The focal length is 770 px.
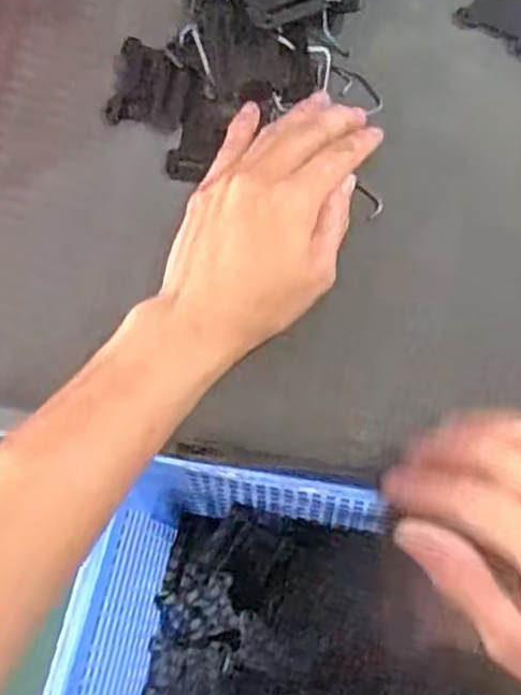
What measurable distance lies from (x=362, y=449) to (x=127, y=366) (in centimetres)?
11.3

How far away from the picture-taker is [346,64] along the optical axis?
0.418 metres

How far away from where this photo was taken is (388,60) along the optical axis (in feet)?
1.364

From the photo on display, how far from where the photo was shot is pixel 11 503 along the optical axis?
12.21 inches

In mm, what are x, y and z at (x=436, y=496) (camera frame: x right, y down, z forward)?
(72, 61, 316)

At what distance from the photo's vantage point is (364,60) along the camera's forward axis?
1.369ft

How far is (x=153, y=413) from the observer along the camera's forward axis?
33.2 cm

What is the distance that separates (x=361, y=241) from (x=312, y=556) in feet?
0.612

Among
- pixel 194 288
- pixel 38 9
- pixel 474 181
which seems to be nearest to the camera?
pixel 194 288

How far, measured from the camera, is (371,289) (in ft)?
1.229

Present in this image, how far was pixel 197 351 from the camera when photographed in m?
0.338

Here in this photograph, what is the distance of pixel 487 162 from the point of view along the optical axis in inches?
15.27

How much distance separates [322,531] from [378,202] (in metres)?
0.192

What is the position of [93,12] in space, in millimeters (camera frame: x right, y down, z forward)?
(-97, -195, 442)

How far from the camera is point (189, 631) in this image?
46.2cm

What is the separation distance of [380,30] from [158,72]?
0.416 ft

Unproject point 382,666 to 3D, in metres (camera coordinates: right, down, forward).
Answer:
(0.068, 0.174, 0.434)

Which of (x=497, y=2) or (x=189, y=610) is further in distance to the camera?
(x=189, y=610)

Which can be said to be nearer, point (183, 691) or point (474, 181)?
point (474, 181)

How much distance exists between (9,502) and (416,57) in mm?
305

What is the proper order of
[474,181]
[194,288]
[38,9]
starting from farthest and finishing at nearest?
[38,9], [474,181], [194,288]

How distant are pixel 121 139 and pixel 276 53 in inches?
3.79

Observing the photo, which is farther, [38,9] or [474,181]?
[38,9]
